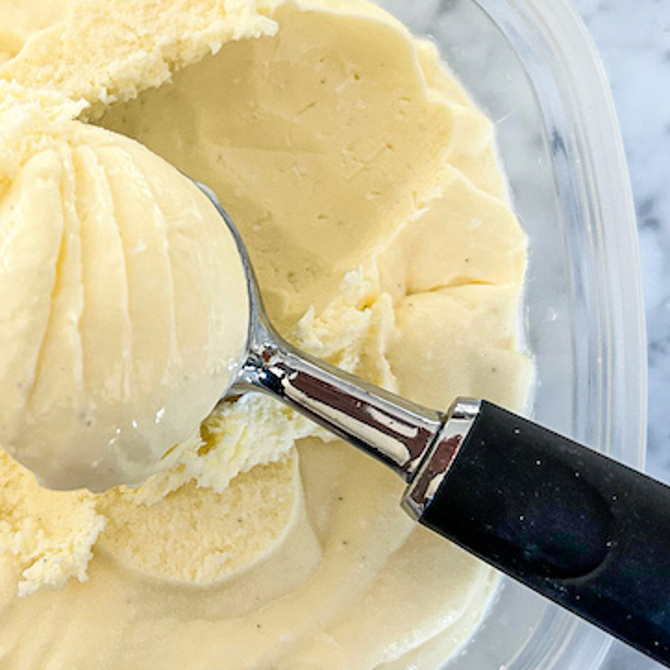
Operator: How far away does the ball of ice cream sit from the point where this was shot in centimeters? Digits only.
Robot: 19.5
